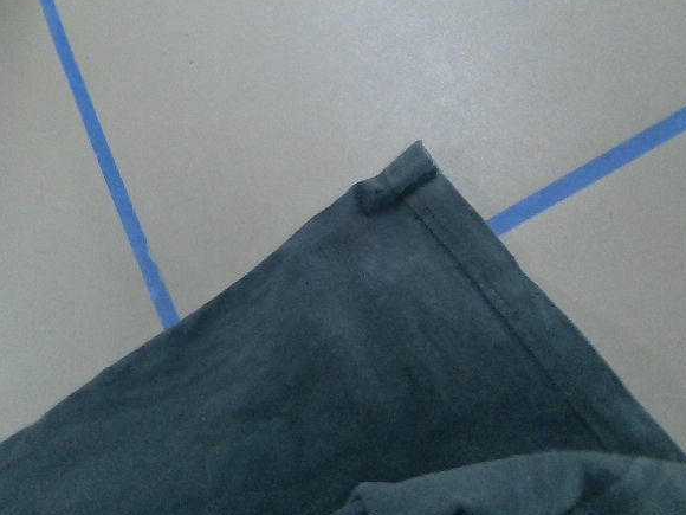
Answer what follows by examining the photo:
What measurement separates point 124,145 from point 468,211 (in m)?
0.21

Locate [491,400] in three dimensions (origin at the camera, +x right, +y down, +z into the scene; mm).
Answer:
(66, 63, 243)

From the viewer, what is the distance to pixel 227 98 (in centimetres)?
32.6

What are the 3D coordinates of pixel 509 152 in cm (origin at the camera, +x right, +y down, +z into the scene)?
(8.4, -5.3, 27.6)

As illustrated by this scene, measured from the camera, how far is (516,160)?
0.27 meters

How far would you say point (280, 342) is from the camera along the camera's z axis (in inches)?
10.56

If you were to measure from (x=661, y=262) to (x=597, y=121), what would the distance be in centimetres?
7.5

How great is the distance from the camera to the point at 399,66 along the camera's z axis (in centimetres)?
30.4

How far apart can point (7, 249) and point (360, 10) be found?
0.26 m

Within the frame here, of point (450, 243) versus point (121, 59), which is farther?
point (121, 59)

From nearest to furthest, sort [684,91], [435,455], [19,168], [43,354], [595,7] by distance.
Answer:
[435,455] → [684,91] → [595,7] → [43,354] → [19,168]

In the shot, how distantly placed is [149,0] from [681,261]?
35.1 centimetres

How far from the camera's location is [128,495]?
0.27m

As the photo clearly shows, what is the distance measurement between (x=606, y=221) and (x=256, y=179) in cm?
18.1

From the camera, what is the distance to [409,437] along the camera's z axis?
0.25m

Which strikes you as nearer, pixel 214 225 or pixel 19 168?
pixel 214 225

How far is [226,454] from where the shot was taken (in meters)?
0.26

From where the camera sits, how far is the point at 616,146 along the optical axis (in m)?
0.26

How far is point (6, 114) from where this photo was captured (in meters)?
0.37

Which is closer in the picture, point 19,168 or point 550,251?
point 550,251

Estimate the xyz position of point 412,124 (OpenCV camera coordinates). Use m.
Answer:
(0.037, -0.071, 0.293)

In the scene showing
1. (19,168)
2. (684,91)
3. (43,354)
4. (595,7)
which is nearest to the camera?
(684,91)

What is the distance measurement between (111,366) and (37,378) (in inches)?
1.89
